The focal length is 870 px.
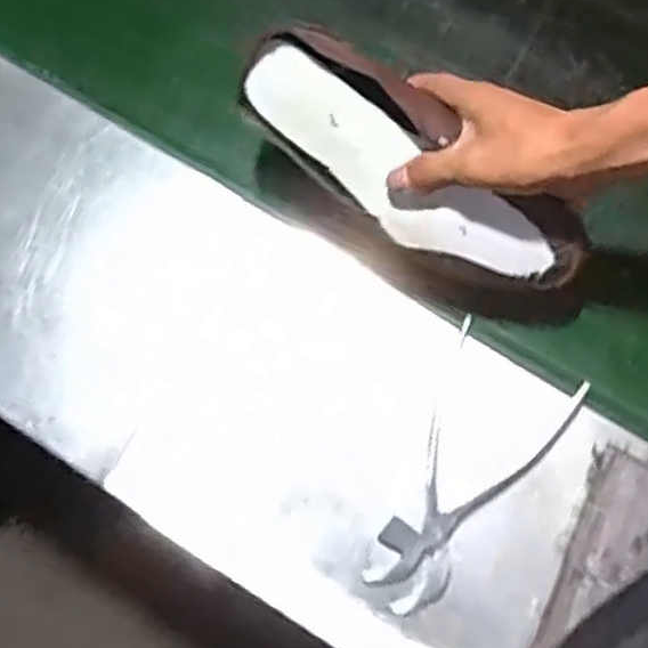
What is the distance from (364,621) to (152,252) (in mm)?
298

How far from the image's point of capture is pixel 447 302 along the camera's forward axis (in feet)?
2.195

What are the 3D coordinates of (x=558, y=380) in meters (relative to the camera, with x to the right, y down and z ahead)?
(0.170, 0.040, 0.629)

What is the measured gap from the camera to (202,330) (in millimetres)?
646

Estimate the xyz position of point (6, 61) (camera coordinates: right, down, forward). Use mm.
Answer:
(-254, -212, 701)

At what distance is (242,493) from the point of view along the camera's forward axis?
601mm

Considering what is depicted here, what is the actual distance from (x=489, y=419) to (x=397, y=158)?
0.633 ft

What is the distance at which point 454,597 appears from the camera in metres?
0.579

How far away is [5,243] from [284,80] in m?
0.247

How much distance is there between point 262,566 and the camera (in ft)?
1.918

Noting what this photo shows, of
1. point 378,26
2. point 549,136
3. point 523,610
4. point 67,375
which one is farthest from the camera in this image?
point 378,26

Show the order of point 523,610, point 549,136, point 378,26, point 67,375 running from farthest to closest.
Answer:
point 378,26, point 67,375, point 523,610, point 549,136

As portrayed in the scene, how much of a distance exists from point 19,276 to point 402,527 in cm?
32.9

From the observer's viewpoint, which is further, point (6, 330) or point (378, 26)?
point (378, 26)

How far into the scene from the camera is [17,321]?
2.121 feet

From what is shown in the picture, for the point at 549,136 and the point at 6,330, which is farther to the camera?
the point at 6,330

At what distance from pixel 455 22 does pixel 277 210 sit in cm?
22.7

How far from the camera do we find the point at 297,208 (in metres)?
0.691

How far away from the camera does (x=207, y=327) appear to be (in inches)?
25.47

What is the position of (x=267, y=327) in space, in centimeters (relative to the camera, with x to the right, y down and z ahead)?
(-4.0, 0.1, 64.2)

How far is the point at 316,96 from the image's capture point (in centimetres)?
58.6

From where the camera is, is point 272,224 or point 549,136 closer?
point 549,136
